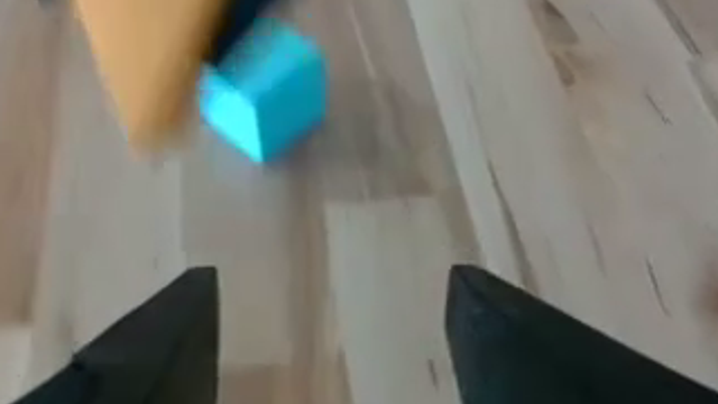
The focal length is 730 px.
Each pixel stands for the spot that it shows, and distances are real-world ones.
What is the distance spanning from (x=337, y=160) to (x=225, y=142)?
0.039m

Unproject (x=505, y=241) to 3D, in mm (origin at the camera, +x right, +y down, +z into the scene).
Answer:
(43, 12, 226)

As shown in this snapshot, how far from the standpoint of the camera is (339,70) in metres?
0.265

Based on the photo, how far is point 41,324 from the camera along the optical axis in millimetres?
204

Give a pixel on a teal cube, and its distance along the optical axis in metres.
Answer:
(265,93), 0.221 metres

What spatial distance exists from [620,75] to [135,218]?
175mm

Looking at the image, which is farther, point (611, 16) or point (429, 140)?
point (611, 16)

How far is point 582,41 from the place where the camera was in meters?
0.277

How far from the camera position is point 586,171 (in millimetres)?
242

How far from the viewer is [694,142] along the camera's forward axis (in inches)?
9.84

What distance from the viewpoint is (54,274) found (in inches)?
8.41

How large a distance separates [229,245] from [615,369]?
0.160m

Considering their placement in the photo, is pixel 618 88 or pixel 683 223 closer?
pixel 683 223

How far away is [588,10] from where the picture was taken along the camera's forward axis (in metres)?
0.287

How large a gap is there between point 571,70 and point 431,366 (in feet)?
0.414

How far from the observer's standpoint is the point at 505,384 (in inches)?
3.49

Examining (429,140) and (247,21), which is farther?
(429,140)

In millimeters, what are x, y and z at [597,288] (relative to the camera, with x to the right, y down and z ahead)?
(67, 25, 218)
